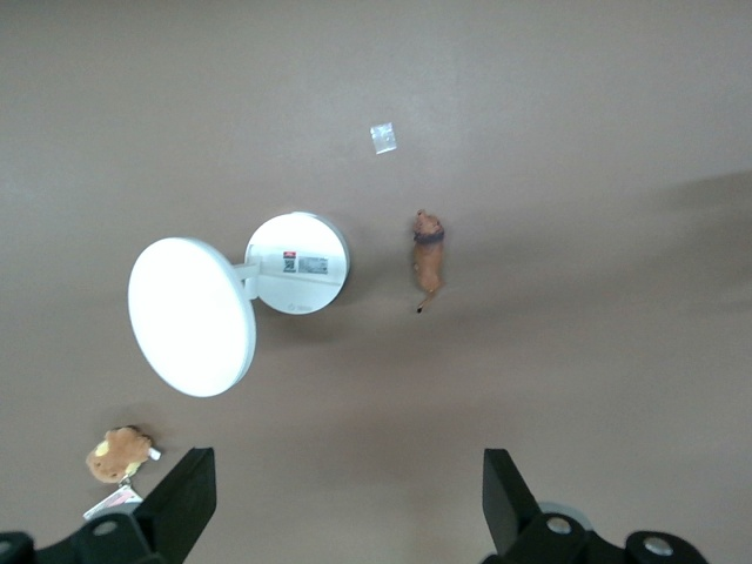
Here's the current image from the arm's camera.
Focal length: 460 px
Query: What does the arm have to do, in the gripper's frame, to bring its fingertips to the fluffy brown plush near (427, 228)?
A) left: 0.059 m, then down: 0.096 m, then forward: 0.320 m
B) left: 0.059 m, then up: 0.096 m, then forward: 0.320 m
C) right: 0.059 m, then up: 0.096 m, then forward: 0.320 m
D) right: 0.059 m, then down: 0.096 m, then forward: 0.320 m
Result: C)
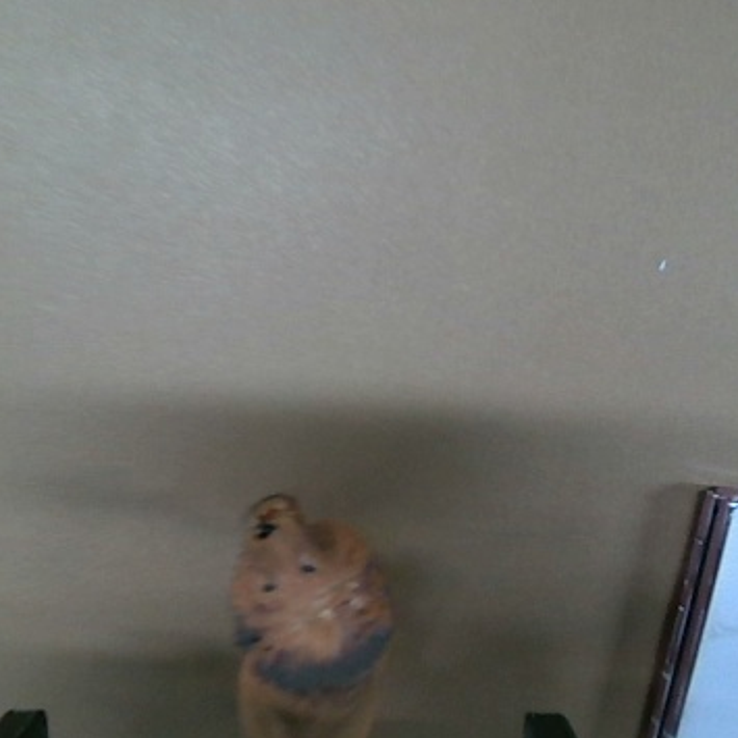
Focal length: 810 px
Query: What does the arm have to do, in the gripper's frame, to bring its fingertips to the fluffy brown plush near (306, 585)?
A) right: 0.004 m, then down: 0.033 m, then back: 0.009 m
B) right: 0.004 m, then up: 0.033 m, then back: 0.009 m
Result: B)
